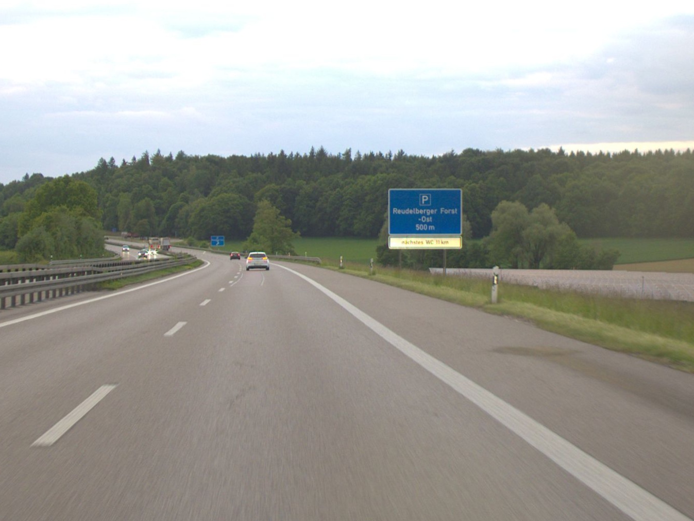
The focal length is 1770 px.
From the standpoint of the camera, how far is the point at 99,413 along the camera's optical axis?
1603cm

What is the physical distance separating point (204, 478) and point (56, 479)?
97 centimetres

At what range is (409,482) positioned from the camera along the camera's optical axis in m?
11.5

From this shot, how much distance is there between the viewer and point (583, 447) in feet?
44.4

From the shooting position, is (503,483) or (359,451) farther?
(359,451)

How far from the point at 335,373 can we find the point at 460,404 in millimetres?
4173

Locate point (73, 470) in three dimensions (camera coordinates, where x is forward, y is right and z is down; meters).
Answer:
(12.06, -1.87, 1.43)

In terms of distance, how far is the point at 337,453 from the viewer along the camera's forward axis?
13.0 meters

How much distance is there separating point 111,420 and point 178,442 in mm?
1859

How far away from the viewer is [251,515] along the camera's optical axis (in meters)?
10.0

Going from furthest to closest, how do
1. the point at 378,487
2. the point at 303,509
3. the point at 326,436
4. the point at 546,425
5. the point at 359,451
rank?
the point at 546,425 → the point at 326,436 → the point at 359,451 → the point at 378,487 → the point at 303,509

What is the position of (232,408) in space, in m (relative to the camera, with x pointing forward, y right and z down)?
(16.70, -1.08, 1.39)

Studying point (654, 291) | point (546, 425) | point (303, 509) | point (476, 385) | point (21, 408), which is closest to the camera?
point (303, 509)

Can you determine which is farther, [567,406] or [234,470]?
[567,406]

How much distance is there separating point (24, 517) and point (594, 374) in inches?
474

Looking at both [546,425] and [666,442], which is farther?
[546,425]

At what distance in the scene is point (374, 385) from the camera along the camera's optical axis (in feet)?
63.3

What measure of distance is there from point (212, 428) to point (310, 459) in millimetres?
2389

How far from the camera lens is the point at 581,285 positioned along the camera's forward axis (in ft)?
141

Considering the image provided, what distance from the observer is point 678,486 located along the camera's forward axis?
37.2 ft

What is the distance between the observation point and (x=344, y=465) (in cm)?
1236

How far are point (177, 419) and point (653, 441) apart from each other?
4236mm

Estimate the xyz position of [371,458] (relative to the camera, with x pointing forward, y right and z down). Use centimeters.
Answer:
(1275, 18, 142)
